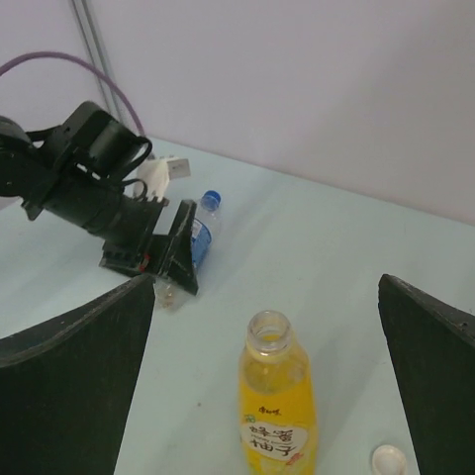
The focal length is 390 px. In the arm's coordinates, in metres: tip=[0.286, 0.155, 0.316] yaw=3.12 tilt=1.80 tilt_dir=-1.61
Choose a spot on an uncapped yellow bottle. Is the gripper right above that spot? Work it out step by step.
Uncapped yellow bottle: at (275, 416)
Where the gripper would land: below the picture
Gap right in the picture ≈ -0.005 m
Gap up in the picture ≈ 0.028 m
Picture right, in the arm's axes = (cos(yaw), sin(yaw)) = (cos(3.12), sin(3.12)) = (-1.000, 0.022)
Picture up, in the arm's axes = (-sin(yaw), cos(yaw)) = (-0.022, -1.000)
Move = gap right × picture right + gap up × picture up = -0.005 × (-1.000, 0.022) + 0.028 × (-0.022, -1.000) = (0.004, -0.028) m
Target = tip + move = (0.286, 0.155) + (0.004, -0.028) = (0.290, 0.127) m
Length of the move = √(0.004² + (-0.028)²) = 0.028 m
Lined up (within 0.02 m)? 0.028 ≥ 0.02, so no
